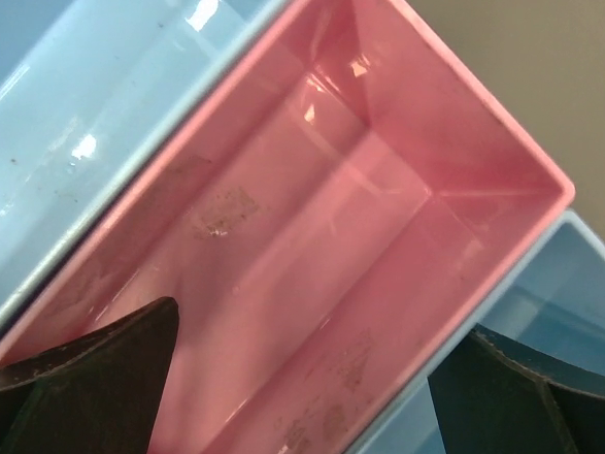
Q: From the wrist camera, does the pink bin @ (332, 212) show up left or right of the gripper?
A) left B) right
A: B)
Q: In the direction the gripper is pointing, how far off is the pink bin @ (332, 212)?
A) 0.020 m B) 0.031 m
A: B)
